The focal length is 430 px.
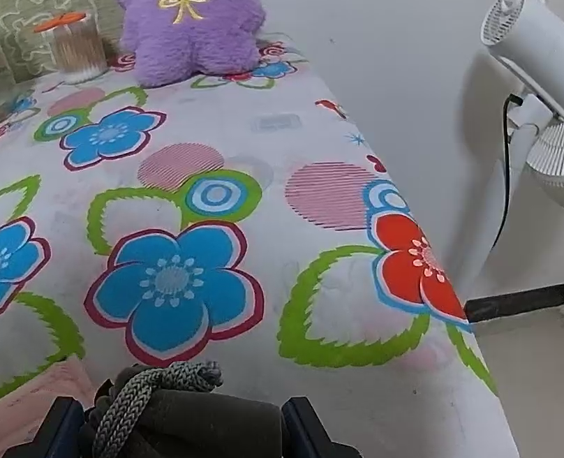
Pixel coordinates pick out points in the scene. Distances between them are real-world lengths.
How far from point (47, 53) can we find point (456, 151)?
62.2 centimetres

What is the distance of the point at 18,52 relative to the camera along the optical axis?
0.440 meters

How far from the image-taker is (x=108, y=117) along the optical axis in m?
0.331

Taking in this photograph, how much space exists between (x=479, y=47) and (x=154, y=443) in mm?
662

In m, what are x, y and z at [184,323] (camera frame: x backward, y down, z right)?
(-0.169, 0.039, -0.039)

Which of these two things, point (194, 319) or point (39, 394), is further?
point (194, 319)

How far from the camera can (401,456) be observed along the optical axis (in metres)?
0.127

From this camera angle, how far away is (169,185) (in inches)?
9.68

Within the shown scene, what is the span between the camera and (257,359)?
0.514ft

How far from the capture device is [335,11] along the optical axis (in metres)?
0.503

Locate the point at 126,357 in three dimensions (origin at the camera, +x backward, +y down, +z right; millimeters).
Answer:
(-156, 50, -61)

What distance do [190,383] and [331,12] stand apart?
51.7 cm

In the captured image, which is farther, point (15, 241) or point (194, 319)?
point (15, 241)

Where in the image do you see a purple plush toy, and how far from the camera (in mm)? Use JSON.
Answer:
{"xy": [185, 1], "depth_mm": 345}

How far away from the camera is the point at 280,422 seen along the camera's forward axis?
0.099 m

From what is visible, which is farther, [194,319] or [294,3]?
[294,3]

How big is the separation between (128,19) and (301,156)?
236 mm

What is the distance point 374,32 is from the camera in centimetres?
52.8
